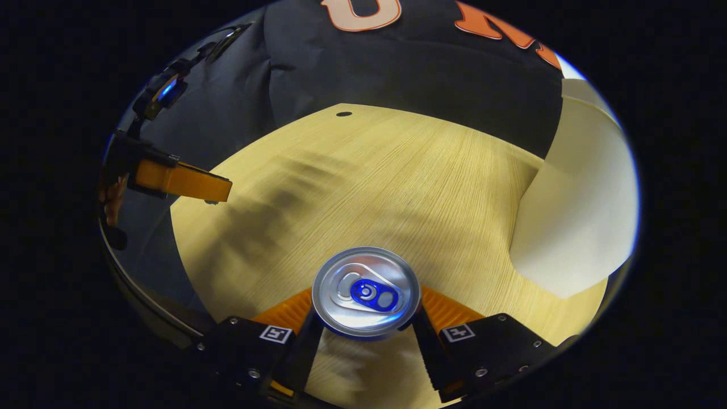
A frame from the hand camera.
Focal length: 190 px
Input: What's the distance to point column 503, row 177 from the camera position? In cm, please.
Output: 27.1 cm
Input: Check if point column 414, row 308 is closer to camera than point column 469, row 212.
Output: Yes
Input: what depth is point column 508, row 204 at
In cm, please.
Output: 22.9 cm
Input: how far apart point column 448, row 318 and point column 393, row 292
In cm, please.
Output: 4.0 cm
